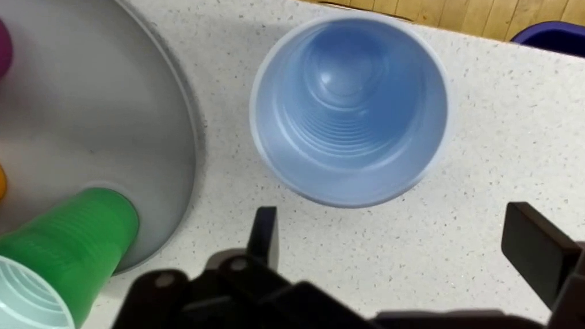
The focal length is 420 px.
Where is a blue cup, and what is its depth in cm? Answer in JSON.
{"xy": [350, 96], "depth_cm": 30.2}
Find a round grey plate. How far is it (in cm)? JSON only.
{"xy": [81, 121], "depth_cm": 32.4}
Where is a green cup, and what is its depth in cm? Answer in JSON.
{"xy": [20, 286], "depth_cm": 29.5}
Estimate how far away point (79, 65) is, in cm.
30.8
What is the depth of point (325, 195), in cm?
21.1
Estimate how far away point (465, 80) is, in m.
0.29
